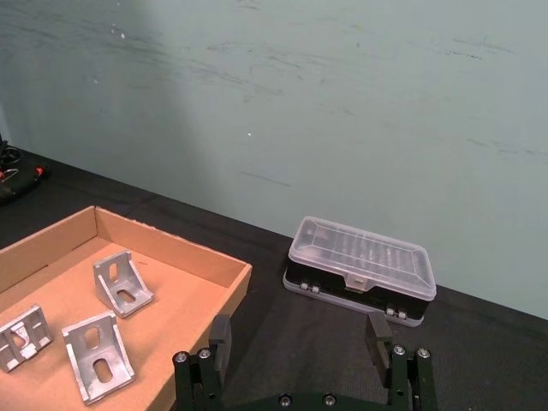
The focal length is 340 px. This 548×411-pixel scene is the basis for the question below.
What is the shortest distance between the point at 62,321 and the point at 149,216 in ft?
0.618

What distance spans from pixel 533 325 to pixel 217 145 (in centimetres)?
63.2

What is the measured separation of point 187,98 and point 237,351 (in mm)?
594

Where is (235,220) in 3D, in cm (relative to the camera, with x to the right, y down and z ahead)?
(-5.5, 2.0, 48.3)

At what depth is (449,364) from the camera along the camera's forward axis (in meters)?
0.326

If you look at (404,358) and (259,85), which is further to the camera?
(259,85)

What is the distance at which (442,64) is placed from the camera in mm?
555

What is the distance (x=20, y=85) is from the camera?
889mm

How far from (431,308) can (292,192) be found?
1.347 feet

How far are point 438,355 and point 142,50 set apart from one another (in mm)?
772

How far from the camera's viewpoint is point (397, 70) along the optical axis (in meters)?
0.580

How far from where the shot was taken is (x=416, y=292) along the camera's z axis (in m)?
0.338

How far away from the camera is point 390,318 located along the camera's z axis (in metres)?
0.357

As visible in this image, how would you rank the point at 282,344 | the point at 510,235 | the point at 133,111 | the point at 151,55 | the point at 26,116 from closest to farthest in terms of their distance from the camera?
the point at 282,344 < the point at 510,235 < the point at 151,55 < the point at 133,111 < the point at 26,116

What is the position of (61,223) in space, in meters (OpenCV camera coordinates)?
(-0.219, 0.018, 0.345)

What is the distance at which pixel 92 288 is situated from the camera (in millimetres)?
328

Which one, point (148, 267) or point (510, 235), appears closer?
point (148, 267)

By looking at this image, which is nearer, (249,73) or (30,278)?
(30,278)

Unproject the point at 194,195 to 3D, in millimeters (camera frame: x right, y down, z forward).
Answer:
(-196, -26, 843)

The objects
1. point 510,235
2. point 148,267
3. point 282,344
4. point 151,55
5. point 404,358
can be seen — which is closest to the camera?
point 404,358

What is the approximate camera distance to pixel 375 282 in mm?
345

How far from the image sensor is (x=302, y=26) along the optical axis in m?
0.603

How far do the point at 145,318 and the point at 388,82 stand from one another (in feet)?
1.759
